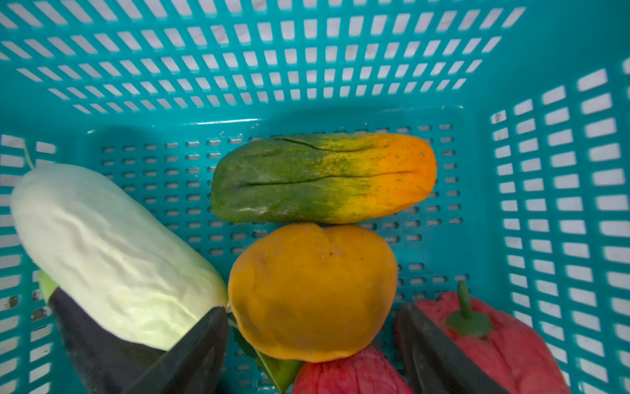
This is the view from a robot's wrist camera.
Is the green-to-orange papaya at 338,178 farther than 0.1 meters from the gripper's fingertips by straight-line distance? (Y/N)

N

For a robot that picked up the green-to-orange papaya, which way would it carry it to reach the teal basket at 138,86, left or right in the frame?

left

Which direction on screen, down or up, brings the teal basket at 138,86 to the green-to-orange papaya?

down

